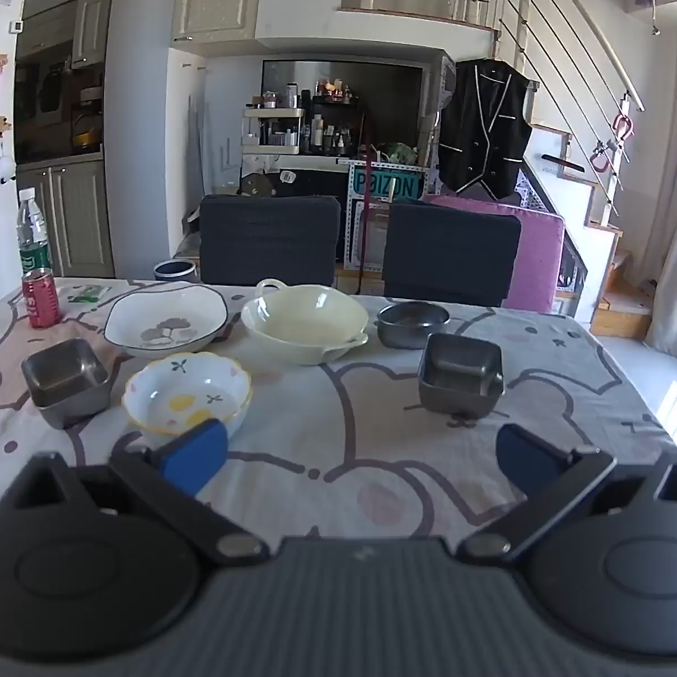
**If you kept only the pixel columns with index below width / 2, would the square steel dish @ (65, 379) still be visible?
[A] no [B] yes**
[B] yes

**Scanning the photo from its right edge to its left, does the centre come before or after the red milk can @ (40, 297)?
[A] after [B] before**
[B] before

